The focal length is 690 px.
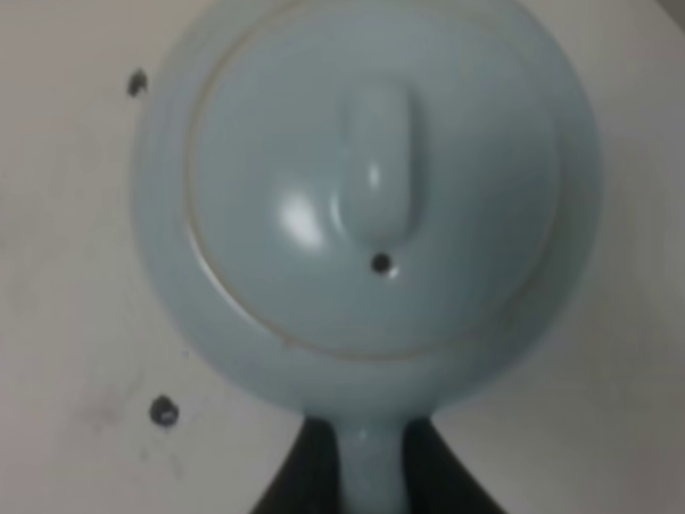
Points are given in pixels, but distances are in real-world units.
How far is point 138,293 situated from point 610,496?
0.645 feet

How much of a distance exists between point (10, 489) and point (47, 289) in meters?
0.07

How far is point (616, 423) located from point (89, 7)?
253mm

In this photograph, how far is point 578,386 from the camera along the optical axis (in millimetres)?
277

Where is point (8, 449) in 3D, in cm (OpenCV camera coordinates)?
(-10.7, 6.2, 22.3)

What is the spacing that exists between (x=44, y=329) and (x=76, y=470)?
4.7 centimetres

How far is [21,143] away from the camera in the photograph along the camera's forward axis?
0.23 m

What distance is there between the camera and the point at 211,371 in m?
0.24

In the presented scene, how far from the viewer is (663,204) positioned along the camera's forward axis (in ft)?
0.97

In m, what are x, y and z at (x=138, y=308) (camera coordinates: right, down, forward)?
(-0.070, 0.018, 0.237)

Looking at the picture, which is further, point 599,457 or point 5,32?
point 599,457

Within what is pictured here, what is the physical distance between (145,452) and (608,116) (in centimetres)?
22.4

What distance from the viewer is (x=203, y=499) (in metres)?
0.24

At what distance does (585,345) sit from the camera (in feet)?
0.92

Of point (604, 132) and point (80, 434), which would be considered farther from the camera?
point (604, 132)

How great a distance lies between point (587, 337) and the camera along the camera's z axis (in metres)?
0.28

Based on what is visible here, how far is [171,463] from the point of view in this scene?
0.23 metres

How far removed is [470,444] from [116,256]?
0.481 feet

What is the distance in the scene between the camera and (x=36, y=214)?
0.23m

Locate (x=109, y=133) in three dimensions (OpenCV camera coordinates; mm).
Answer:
(-81, -43, 243)

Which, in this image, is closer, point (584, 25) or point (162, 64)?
point (162, 64)
